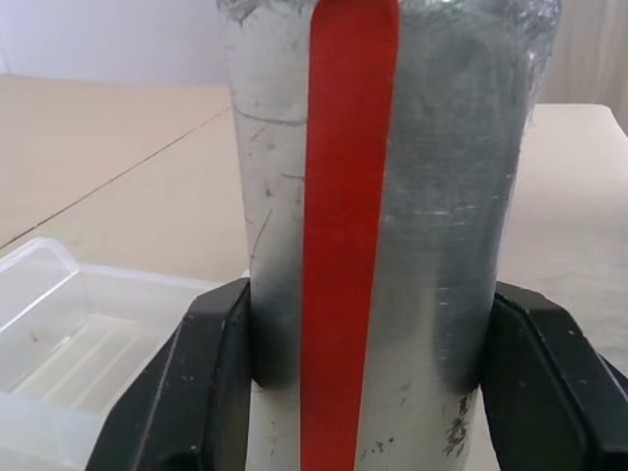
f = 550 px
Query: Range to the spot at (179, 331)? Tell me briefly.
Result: The spot at (179, 331) sits about 3.1 inches away.
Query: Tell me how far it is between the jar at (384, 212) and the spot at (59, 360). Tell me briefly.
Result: I get 7.8 inches.
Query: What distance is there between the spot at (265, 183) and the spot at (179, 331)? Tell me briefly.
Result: Close to 1.0 inches.
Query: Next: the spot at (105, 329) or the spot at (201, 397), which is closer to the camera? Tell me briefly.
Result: Going with the spot at (201, 397).
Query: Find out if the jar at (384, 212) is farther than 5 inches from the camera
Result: no
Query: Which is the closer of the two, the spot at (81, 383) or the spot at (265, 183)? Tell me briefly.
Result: The spot at (265, 183) is closer.
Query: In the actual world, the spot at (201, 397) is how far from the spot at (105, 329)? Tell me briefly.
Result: It comes to 7.8 inches.
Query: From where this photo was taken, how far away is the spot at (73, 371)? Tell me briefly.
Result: The spot at (73, 371) sits about 8.5 inches away.
